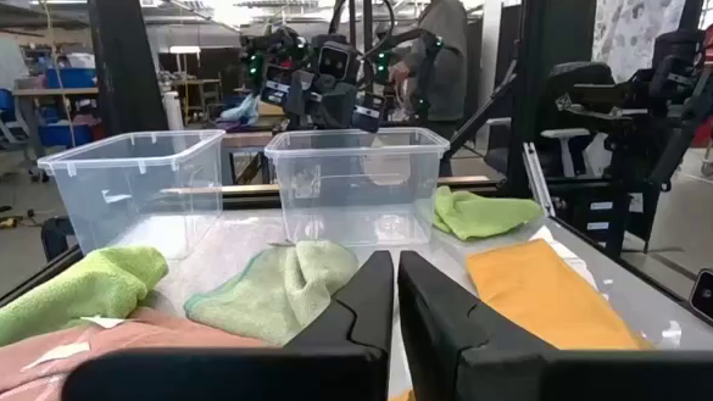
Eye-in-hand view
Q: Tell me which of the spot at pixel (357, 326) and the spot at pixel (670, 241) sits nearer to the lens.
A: the spot at pixel (357, 326)
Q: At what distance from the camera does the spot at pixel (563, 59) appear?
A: 264.6 cm
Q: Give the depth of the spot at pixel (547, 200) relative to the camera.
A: 69.1 cm
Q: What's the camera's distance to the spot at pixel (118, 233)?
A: 54.3 cm
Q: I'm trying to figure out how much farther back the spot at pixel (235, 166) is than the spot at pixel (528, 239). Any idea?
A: 126.8 cm
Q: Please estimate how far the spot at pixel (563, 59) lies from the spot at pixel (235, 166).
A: 226.8 cm
